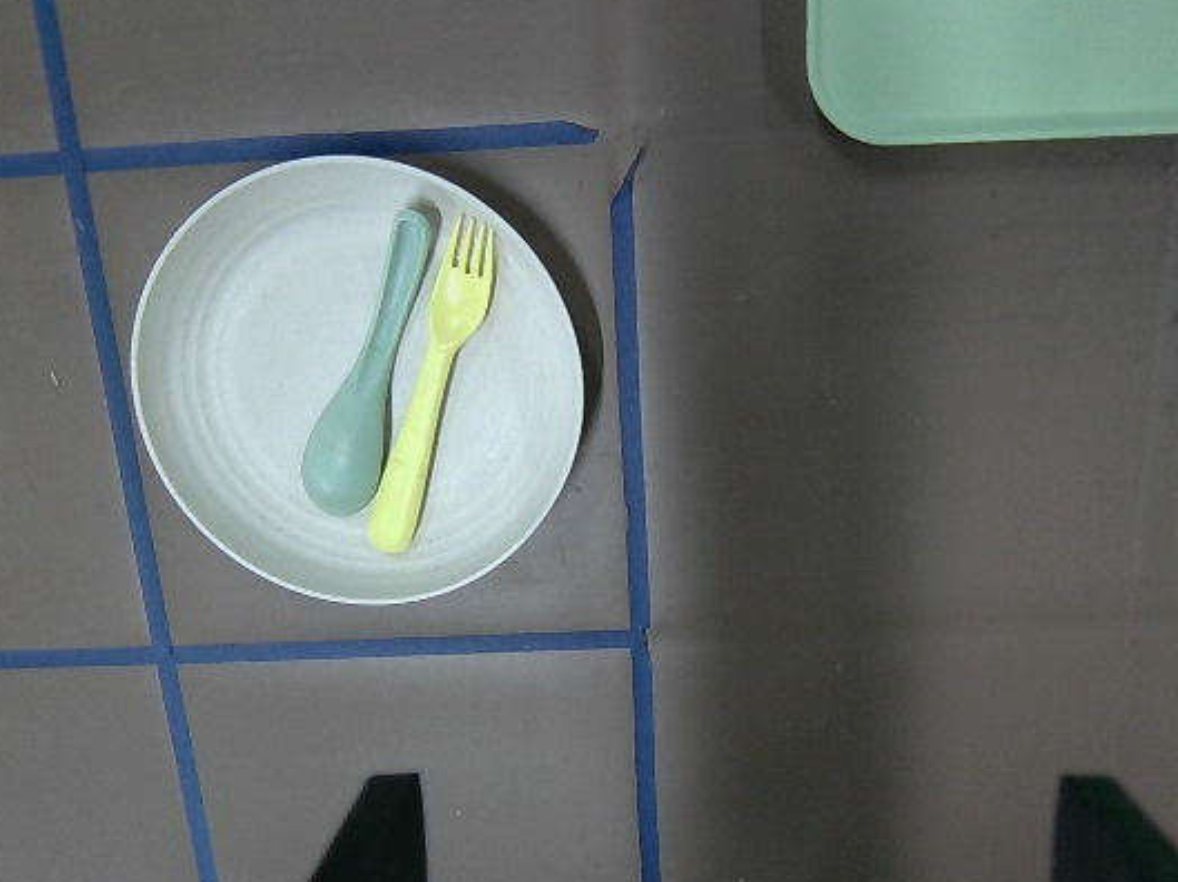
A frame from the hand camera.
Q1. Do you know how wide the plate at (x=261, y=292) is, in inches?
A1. That'd be about 8.1 in.

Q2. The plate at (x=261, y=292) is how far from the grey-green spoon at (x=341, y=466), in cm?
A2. Around 8.7 cm, point to point.

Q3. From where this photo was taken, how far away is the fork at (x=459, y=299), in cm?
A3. 46.2 cm.

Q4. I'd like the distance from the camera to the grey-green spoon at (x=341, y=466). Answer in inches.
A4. Somewhere near 19.0 in.

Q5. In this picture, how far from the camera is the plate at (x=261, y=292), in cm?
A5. It's roughly 47.2 cm from the lens.

